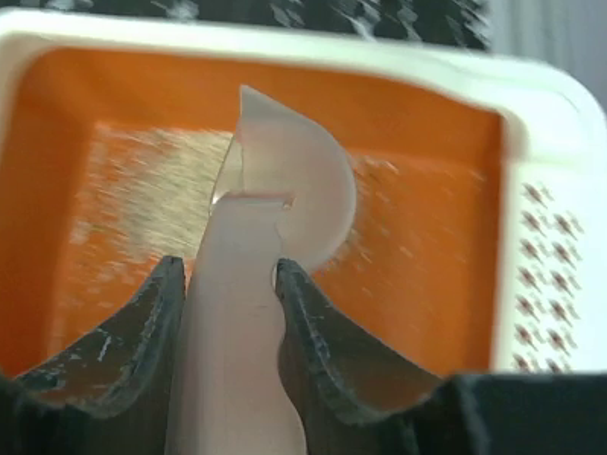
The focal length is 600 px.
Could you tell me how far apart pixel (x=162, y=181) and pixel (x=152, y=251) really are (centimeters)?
That's roughly 5.5 cm.
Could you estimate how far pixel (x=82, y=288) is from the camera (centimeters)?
About 43.7 cm from the camera.
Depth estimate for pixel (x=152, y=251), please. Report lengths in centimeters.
Its depth is about 43.9 cm.
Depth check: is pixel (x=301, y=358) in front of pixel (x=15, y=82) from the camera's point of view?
yes
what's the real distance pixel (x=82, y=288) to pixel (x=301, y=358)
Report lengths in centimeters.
About 38.5 cm, straight-line.
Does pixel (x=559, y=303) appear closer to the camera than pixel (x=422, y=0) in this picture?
yes
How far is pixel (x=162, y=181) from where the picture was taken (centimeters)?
I'd estimate 45.0 cm.
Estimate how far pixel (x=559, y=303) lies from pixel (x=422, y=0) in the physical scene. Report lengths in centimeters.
27.4 cm
